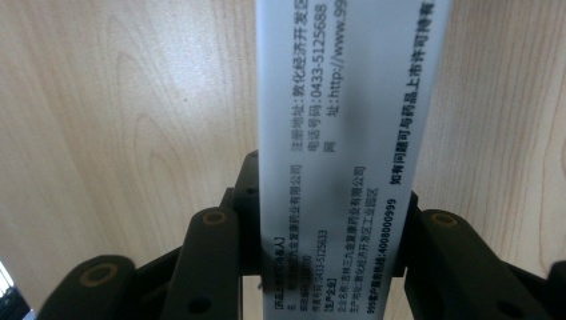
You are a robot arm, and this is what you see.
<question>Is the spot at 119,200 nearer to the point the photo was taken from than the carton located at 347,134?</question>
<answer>no</answer>
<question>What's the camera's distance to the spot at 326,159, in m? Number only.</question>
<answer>0.063</answer>
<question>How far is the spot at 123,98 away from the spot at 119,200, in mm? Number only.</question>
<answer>63</answer>
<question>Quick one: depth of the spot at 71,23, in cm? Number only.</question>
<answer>13.0</answer>
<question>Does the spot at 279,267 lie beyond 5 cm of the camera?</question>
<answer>yes</answer>
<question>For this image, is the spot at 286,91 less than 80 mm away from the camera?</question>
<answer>yes</answer>
